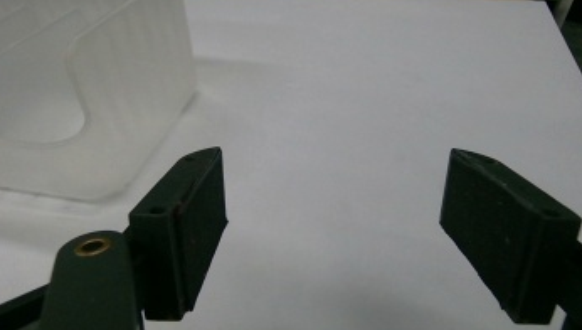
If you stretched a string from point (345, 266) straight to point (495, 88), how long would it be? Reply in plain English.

About 7.5 inches, straight-line.

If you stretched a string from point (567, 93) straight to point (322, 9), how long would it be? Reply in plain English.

About 9.6 inches, straight-line.

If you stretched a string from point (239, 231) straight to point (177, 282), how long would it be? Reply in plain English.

About 4.8 inches, straight-line.

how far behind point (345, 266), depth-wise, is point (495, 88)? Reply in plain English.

Approximately 3.7 inches.

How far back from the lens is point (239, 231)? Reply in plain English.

The camera is 7.6 inches from point (239, 231).

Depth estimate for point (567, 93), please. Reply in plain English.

Close to 10.2 inches.

